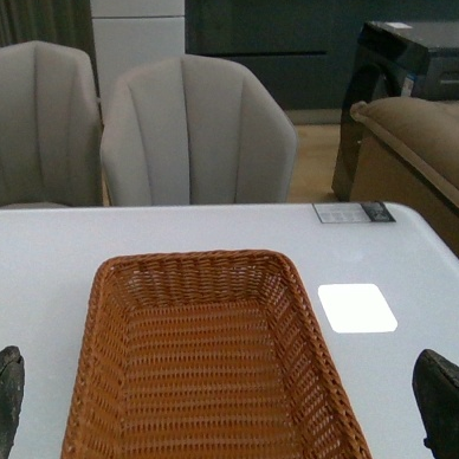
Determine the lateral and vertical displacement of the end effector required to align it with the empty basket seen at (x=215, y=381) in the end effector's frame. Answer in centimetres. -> right by 3.0 cm; down by 30.4 cm
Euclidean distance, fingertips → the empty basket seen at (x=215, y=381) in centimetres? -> approx. 42.7 cm
